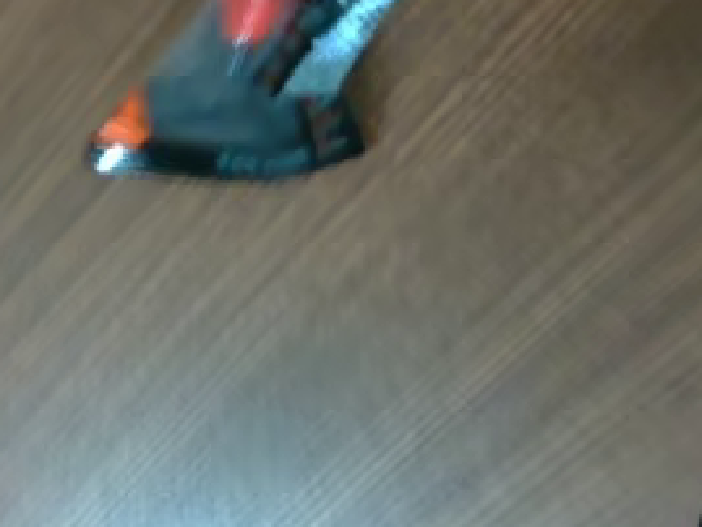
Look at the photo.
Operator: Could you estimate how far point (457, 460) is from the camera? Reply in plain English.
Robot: I'd estimate 208 mm.
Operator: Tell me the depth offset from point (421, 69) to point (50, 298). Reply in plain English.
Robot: Point (50, 298) is farther by 43 mm.
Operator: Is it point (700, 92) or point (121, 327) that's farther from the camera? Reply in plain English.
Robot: Point (121, 327) is more distant.
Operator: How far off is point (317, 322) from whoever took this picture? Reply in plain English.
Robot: About 220 mm.
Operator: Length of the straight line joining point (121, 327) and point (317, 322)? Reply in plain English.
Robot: About 62 mm apart.
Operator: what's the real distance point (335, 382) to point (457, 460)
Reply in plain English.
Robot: Approximately 36 mm.
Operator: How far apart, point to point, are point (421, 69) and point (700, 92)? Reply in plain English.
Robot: That's roughly 63 mm.
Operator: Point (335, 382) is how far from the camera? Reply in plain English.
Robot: Close to 219 mm.
